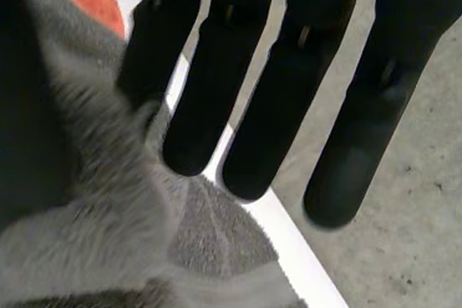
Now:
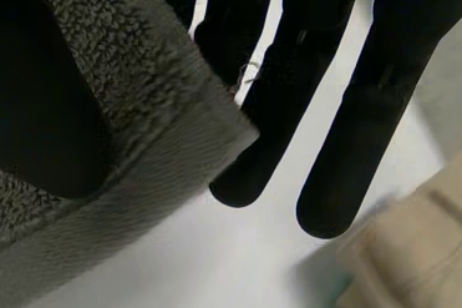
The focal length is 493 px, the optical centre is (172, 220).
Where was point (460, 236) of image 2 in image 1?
out of view
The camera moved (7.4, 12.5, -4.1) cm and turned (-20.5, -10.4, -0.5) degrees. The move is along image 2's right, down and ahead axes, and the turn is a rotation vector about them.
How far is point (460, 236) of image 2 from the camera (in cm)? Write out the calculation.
In image 1: out of view, so can't triangulate
Depth by eye ≈ 24.5 cm
